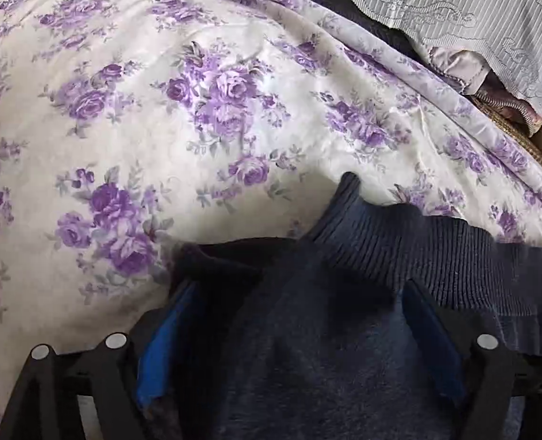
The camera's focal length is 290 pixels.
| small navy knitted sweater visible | yes |
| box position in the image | not found |
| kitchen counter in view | no |
